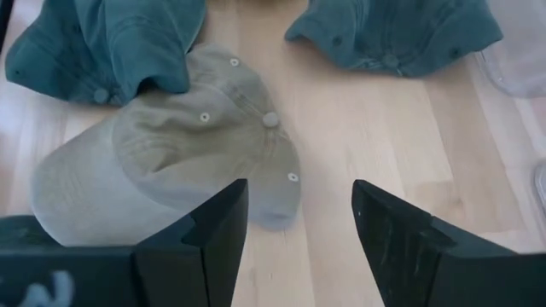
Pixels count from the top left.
In the camera view, does sliding the button at column 270, row 119 away from the tan hat mean moving it left or right?
right
Rotate the picture 270 degrees clockwise. Does the tan hat end up below or above the button at column 270, row 119?
below
